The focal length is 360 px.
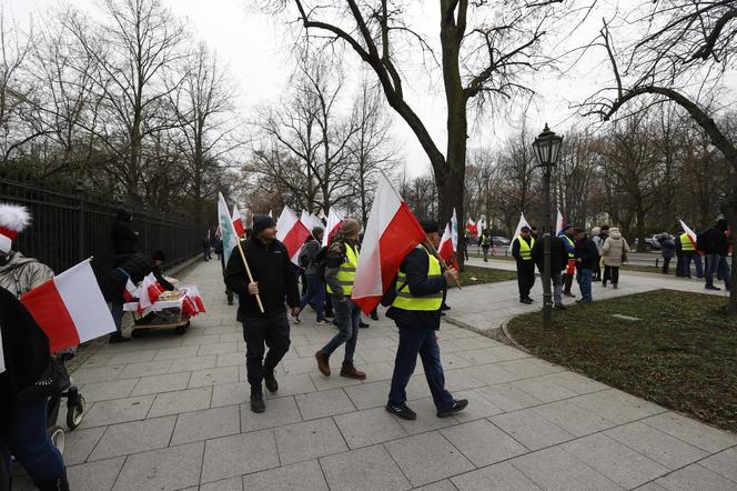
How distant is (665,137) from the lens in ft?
84.5

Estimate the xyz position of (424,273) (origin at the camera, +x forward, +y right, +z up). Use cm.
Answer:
(321, 51, -26)

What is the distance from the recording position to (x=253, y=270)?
3.61 metres

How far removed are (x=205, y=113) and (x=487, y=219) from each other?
45072mm

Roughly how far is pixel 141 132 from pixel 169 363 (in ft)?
53.3

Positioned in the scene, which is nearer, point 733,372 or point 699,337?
point 733,372

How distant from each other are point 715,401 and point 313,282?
20.0 ft

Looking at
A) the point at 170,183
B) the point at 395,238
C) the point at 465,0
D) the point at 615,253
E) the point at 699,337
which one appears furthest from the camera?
the point at 170,183

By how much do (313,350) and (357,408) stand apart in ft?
6.68

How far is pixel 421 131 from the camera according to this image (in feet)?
46.6

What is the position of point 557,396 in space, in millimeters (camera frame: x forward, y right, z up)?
(3980, 2113, -1679)

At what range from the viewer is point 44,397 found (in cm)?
201

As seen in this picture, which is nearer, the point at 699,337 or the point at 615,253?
the point at 699,337

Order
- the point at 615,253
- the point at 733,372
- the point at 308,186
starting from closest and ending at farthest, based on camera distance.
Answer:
the point at 733,372
the point at 615,253
the point at 308,186

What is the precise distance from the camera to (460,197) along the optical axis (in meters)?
14.2

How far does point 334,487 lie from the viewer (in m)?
2.50

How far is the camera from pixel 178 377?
4477 mm

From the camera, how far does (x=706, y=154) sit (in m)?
25.0

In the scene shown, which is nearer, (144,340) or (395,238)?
(395,238)

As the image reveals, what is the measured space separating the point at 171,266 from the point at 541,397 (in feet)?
52.7

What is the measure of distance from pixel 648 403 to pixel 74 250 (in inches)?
342

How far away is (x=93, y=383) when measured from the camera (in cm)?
428

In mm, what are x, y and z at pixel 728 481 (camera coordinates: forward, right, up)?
(2576, 2603, -1704)
